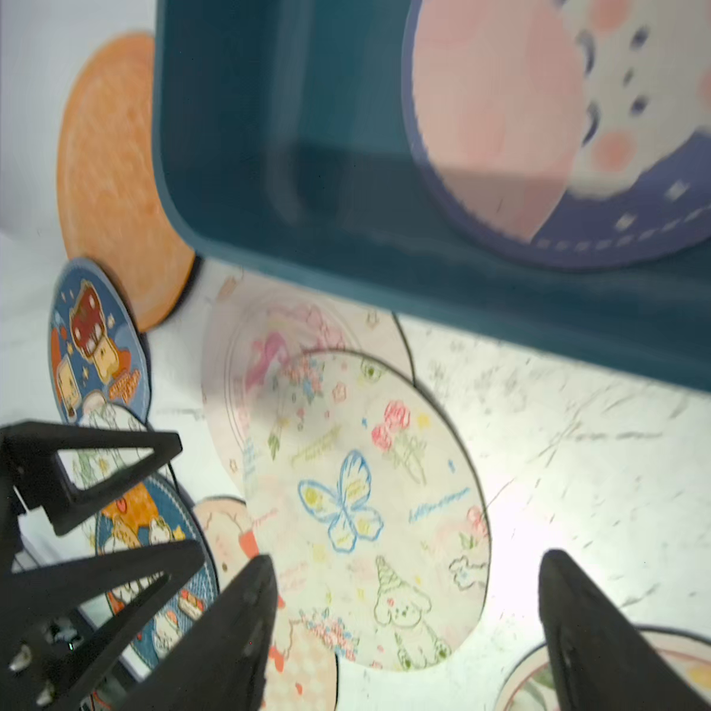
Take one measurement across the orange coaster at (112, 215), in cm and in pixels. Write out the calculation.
True span ≈ 22.1 cm
Edges: (92, 56), (145, 331)
Span in the image = √((145 - 92)² + (331 - 56)²) = 280 px
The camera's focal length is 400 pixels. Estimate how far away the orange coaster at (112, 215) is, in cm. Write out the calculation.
Depth = focal length · true span / span in the image = 400 · 22.1 / 280 = 31.6 cm
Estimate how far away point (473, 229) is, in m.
0.191
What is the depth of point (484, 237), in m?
0.189
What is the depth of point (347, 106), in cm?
22.1
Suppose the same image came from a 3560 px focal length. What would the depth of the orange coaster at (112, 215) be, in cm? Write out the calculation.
Depth = focal length · true span / span in the image = 3560 · 22.1 / 280 = 281.0 cm
